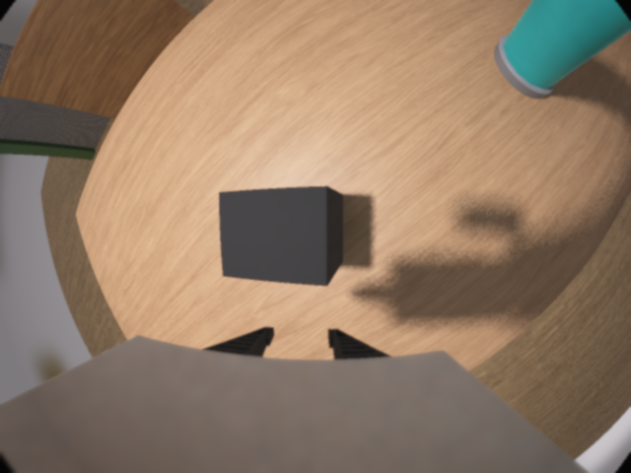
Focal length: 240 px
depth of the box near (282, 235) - 0.169 metres
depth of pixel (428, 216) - 0.219 metres
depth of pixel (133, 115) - 0.311 metres
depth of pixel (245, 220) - 0.175 metres
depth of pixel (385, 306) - 0.240 metres
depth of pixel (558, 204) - 0.173 metres
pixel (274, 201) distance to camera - 0.168 metres
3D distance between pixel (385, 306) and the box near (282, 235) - 0.143 metres
